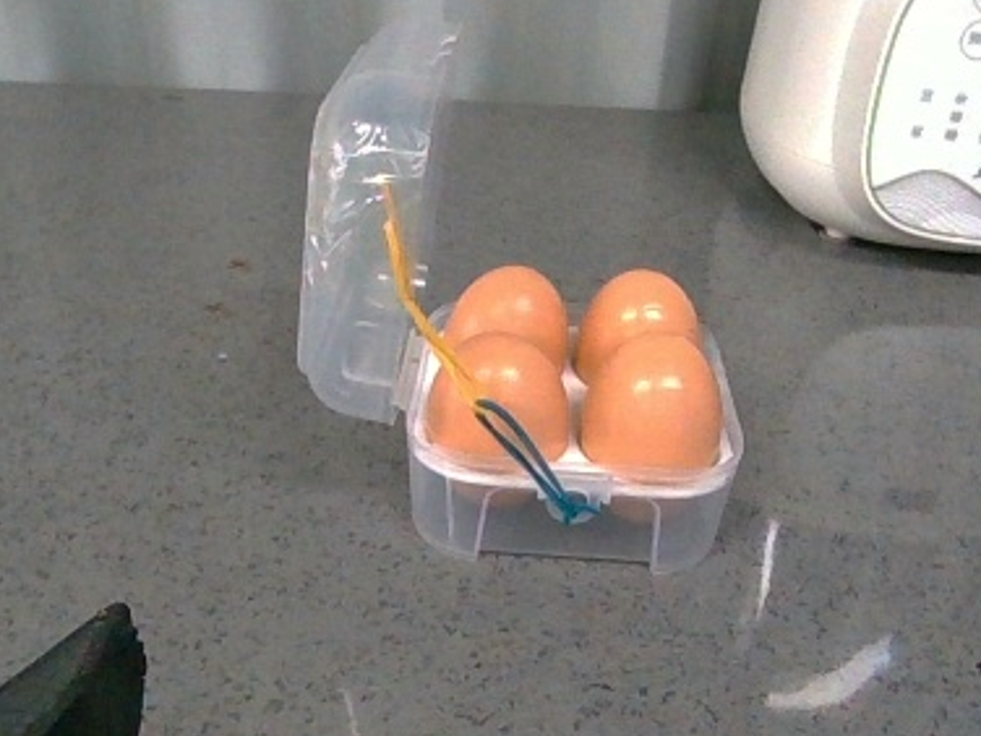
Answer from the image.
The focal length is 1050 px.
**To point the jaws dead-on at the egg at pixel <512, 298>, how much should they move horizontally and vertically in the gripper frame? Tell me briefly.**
It's 0.1in to the right and 2.4in down.

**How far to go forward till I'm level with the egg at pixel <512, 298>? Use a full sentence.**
Counting only the direction the gripper points, the egg at pixel <512, 298> is ahead of the jaw tips by 8.9in.

